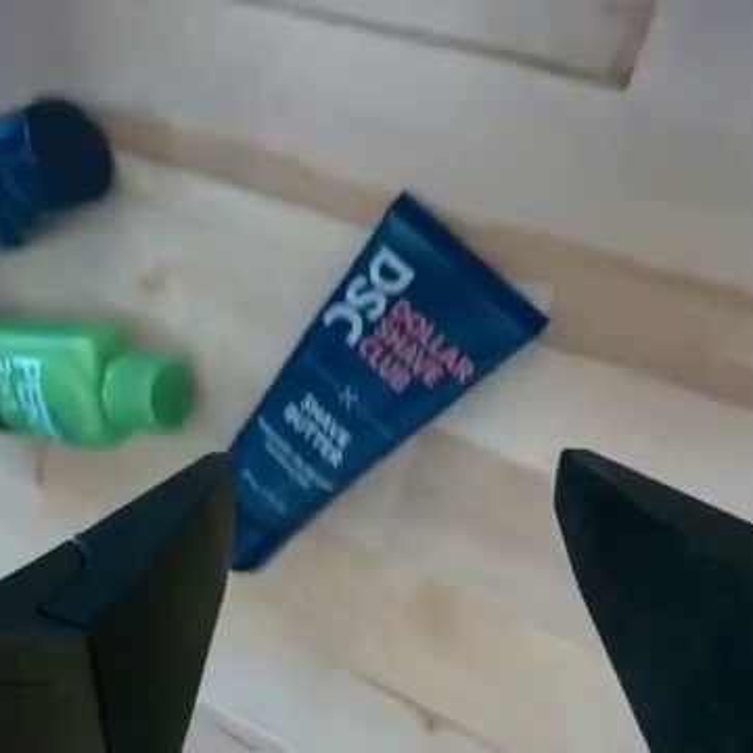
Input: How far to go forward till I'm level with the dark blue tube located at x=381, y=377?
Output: 0.059 meters from the fingertips.
